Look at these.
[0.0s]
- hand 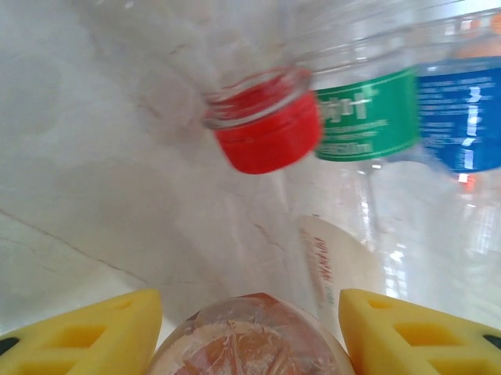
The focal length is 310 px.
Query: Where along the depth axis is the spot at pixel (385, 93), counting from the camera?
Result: 10.7 centimeters
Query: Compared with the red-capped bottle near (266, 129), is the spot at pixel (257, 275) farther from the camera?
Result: yes
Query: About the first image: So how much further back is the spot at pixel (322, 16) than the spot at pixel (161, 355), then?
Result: 6.1 centimeters
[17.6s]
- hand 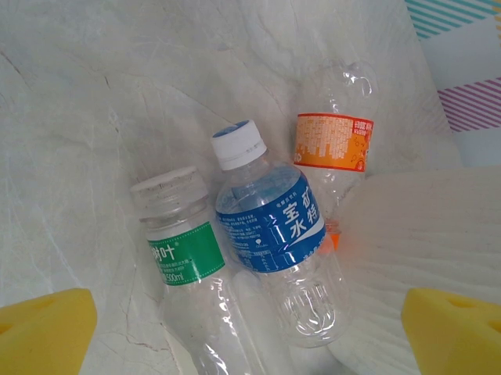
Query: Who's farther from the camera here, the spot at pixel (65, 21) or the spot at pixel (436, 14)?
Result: the spot at pixel (436, 14)
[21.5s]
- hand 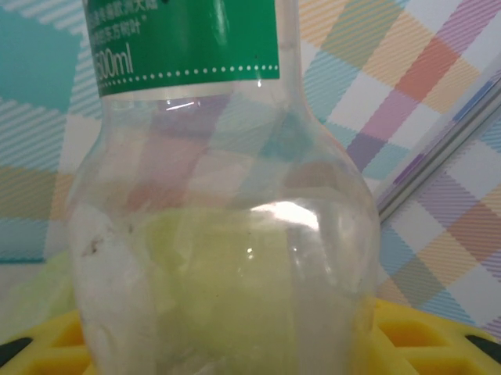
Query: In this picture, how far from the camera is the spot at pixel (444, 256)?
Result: 65.1 centimeters
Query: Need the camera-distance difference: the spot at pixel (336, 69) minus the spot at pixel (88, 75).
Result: 11.0 centimeters
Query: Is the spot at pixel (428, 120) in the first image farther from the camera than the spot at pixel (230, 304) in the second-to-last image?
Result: no
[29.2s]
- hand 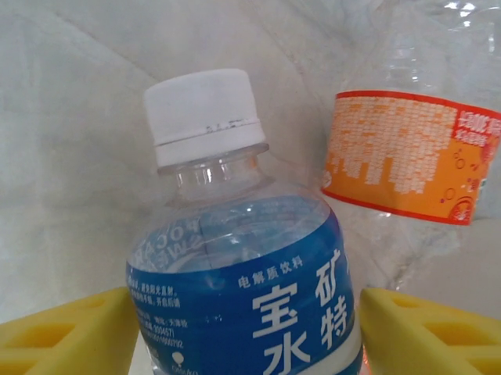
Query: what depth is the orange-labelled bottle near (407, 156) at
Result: 10.4 centimeters
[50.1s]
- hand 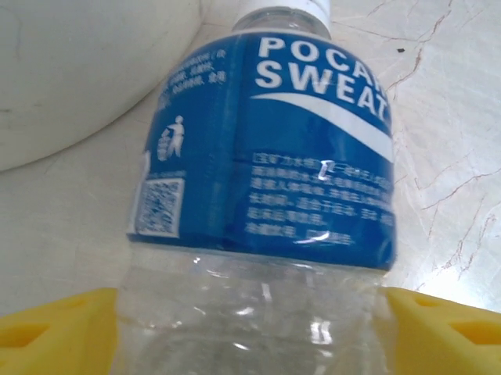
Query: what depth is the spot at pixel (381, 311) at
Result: 9.0 centimeters
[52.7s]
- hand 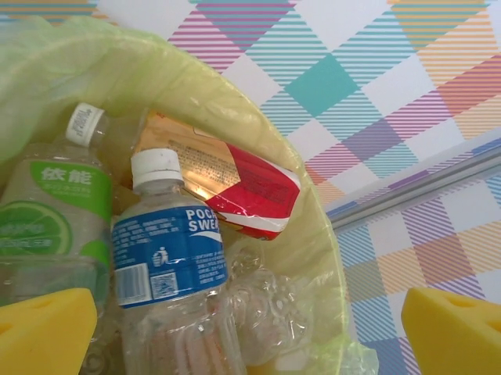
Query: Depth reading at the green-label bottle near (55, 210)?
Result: 15.8 centimeters
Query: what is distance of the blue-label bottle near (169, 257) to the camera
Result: 15.9 centimeters
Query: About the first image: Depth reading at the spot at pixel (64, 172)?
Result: 8.7 centimeters
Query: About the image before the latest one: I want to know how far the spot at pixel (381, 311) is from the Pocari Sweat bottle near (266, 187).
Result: 6.1 centimeters
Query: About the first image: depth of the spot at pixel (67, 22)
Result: 8.0 centimeters
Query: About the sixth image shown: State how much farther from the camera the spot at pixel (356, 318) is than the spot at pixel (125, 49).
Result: 51.1 centimeters
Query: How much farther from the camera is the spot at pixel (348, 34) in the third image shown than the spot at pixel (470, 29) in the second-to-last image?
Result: 25.7 centimeters
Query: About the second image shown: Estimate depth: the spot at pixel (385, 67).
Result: 36.2 centimeters
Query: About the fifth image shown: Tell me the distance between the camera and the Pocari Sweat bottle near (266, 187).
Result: 5.8 centimeters
